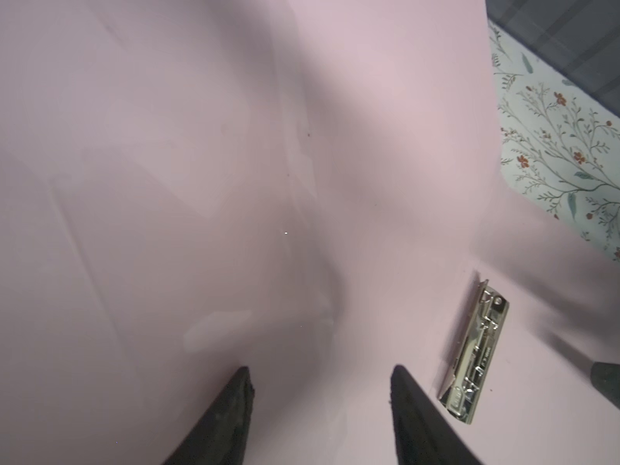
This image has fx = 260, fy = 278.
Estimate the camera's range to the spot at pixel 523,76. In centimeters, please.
Roughly 30.8cm.
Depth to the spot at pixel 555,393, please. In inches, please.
Roughly 7.7in.
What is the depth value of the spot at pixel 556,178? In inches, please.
Roughly 10.8in.
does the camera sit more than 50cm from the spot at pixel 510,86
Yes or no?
No.
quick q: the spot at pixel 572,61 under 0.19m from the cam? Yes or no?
No.
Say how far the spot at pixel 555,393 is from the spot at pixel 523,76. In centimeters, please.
Roughly 32.4cm.
